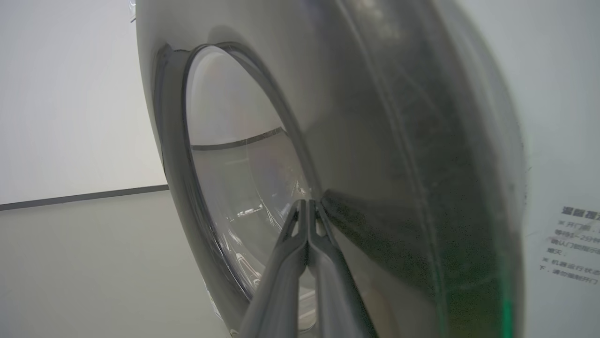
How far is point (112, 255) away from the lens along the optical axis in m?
0.84

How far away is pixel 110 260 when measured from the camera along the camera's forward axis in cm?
81.7

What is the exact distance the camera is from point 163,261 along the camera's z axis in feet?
2.64

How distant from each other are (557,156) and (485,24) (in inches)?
2.87

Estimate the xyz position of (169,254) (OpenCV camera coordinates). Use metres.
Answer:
(-0.475, 0.326, 0.835)

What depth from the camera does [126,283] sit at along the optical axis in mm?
717

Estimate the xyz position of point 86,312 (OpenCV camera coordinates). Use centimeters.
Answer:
(-60.8, 42.0, 62.0)

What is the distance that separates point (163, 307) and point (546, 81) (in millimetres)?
855

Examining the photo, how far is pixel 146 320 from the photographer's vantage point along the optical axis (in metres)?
0.60

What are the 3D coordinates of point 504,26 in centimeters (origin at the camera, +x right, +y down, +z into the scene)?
(9.7, -6.6, 10.4)

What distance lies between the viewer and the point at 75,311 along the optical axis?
61.8 cm

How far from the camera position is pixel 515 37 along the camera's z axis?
102 mm

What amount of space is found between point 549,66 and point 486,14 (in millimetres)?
37

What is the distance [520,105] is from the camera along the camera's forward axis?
10.9cm

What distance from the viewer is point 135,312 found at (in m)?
0.62
